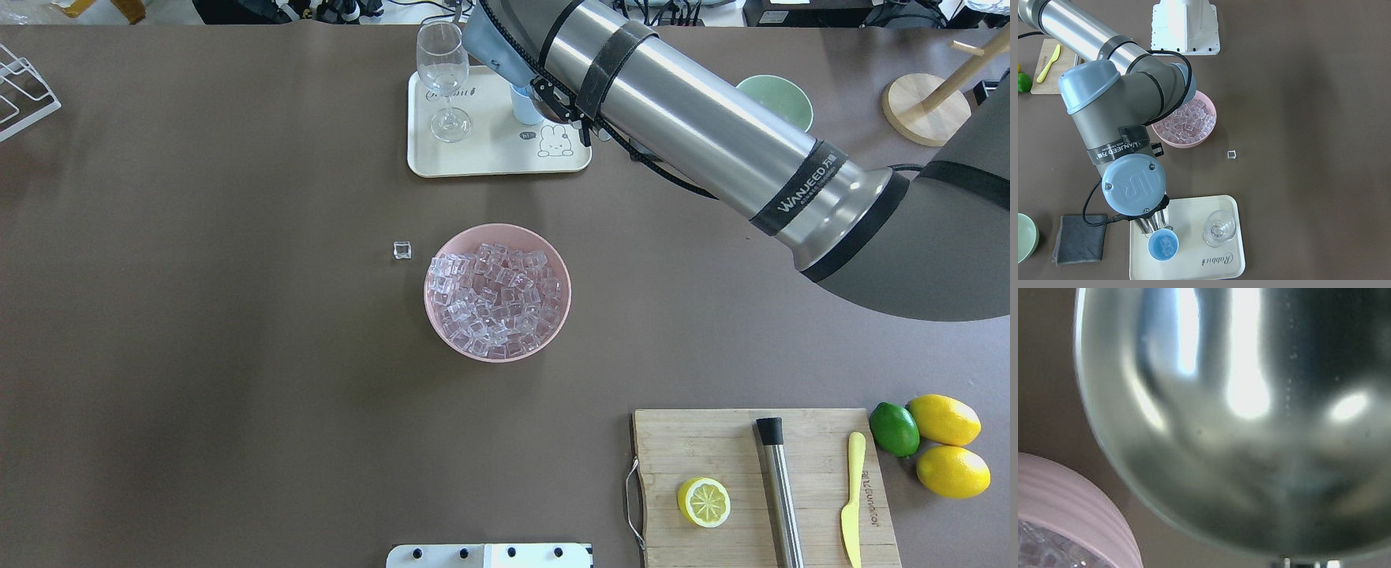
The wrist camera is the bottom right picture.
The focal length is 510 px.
[request] Quick one: depth of the scoop at (x=1306, y=346)?
[reply] 6.1 in
[request] What is the depth value of the point at (x=1212, y=308)?
[reply] 6.4 in
[request] Which one is farther, camera-wise: the point at (x=1109, y=326) or the point at (x=1259, y=566)?
[reply] The point at (x=1259, y=566)
[request] please estimate depth for the point at (x=1216, y=415)
[reply] 6.0 in
[request] What's the camera depth reading for the point at (x=1144, y=379)?
[reply] 6.3 in
[request] depth from camera for the point at (x=1143, y=396)
[reply] 6.3 in
[request] Estimate the distance from the camera to the point at (x=1254, y=350).
[reply] 6.2 in
